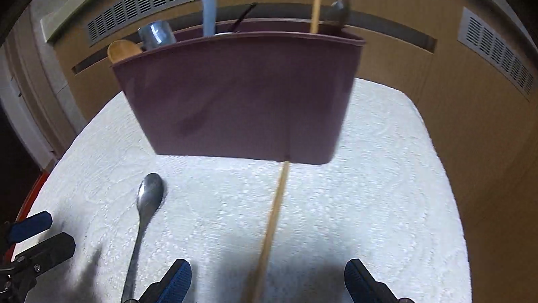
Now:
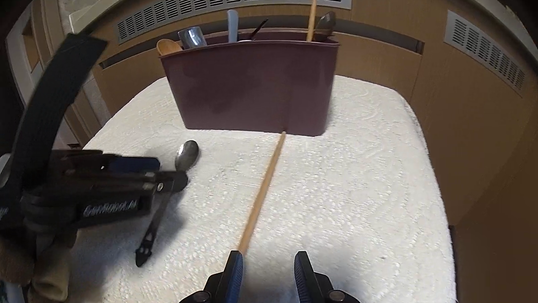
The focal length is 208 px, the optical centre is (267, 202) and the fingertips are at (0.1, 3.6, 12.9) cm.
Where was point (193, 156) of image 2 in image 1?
[157, 198]
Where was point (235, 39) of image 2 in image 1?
[212, 32]
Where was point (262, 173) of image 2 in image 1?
[254, 228]
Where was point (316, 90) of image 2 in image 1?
[328, 103]
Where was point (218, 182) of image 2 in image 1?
[197, 243]
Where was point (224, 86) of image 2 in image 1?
[198, 102]
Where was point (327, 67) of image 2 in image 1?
[345, 71]
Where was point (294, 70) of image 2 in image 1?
[296, 75]
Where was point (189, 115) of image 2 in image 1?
[157, 137]
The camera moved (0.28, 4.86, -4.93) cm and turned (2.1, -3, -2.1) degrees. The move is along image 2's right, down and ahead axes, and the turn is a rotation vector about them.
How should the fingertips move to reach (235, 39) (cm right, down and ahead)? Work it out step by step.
Same point in image 1: (212, 32)
Lens distortion: too large to triangulate
Depth by eye ~ 18.9 cm
Right of the camera ~ -3.9 cm
Down from the camera ~ -19.5 cm
From the fingertips = (right, down, depth) - fingertips = (-3.9, -19.5, 18.9) - (0.1, 3.6, 12.9) = (-4.0, -23.1, 6.0) cm
Between the fingers? no
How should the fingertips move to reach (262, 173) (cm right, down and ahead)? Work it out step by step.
Same point in image 1: (254, 228)
Lens distortion: small
Corrected for the turn = (254, 228) rotated by (-2.1, 3, 2.1) degrees = (264, 235)
Disparity in y = 235 - 173 = 62 px
Pixels from centre = 235 - 202 = 33 px
Depth = (focal length * move down - pixels from centre * move ahead) / disparity = (208 * 4.86 - 33 * (-4.93)) / 62 = (1010.88 - (-162.69)) / 62 = 1173.57 / 62 = 18.9 cm
Right of the camera = (x - centre x) * depth / focal length = (262 - 267) * 18.9 / 208 = -0.5 cm
Down from the camera = (y - centre y) * depth / focal length = (173 - 202) * 18.9 / 208 = -2.6 cm
From the fingertips = (right, down, depth) - fingertips = (-0.5, -2.6, 18.9) - (0.1, 3.6, 12.9) = (-0.6, -6.2, 6.0) cm
Between the fingers? no
